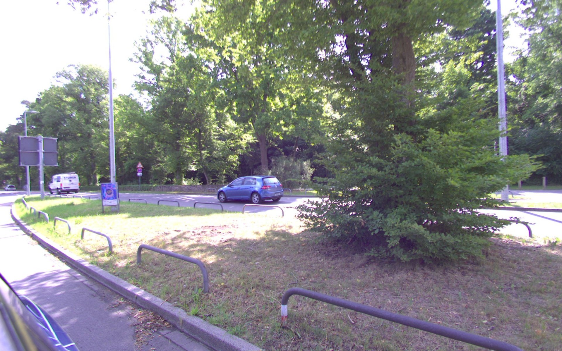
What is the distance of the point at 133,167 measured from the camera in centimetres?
4455

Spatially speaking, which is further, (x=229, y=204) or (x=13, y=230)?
(x=229, y=204)

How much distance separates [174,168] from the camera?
122 feet

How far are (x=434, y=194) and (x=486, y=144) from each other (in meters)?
1.12

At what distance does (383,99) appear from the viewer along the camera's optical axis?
14.5 ft

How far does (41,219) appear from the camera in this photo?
10617 millimetres

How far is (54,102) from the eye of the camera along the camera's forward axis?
5267 centimetres

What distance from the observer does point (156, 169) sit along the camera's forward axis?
37913 mm

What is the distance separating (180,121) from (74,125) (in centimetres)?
3021

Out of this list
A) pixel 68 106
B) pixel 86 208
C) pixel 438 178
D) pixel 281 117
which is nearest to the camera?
pixel 438 178

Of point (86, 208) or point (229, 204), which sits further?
point (229, 204)

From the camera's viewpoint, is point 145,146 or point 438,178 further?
point 145,146

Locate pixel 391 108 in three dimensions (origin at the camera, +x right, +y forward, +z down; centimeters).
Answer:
(177, 451, -100)

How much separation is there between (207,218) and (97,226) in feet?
10.1

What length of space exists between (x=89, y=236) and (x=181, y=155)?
27024mm

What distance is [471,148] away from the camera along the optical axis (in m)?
3.71

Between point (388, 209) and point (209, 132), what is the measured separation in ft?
92.2

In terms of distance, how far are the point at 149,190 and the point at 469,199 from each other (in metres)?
37.9

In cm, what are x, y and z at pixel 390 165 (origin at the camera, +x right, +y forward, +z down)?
(154, 394, -12)

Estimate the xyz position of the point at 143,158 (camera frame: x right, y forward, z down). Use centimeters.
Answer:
(-1766, 3874, -208)

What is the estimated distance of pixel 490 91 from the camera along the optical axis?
404 cm

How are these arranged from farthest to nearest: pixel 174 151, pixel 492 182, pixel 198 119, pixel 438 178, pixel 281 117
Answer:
1. pixel 174 151
2. pixel 198 119
3. pixel 281 117
4. pixel 438 178
5. pixel 492 182

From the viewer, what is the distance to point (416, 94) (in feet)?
15.2
